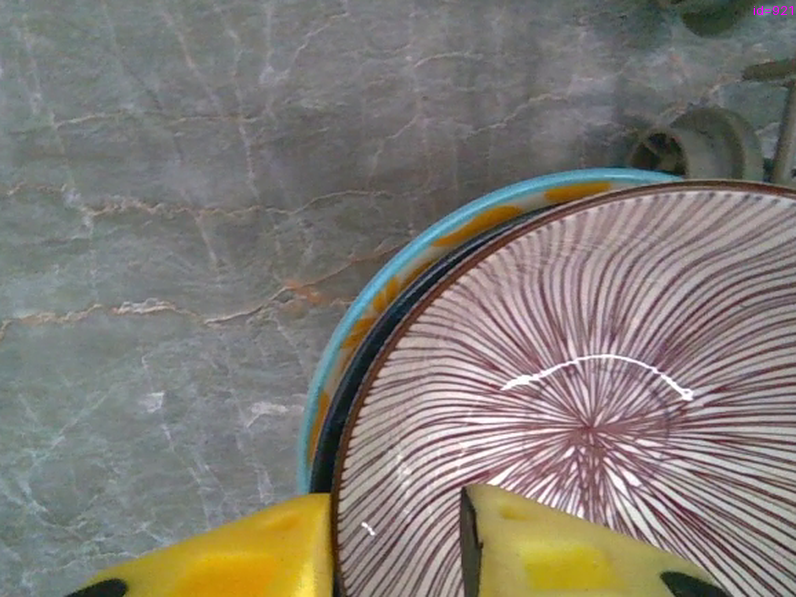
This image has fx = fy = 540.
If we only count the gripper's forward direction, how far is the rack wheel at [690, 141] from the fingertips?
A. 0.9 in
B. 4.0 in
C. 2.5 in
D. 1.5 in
C. 2.5 in
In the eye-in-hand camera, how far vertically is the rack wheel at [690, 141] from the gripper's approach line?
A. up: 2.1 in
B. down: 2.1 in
A. up: 2.1 in
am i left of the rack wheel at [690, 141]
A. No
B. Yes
B. Yes
